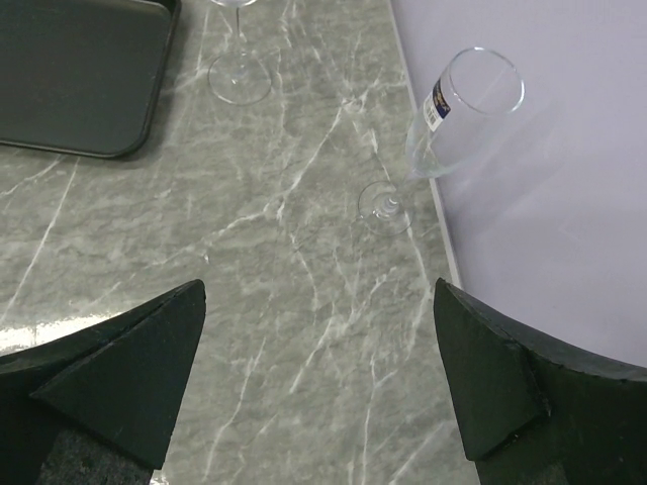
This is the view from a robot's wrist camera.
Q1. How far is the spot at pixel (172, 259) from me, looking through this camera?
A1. Around 0.399 metres

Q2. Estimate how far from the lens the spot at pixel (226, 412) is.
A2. Around 0.367 metres

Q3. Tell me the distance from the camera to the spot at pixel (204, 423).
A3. Around 0.362 metres

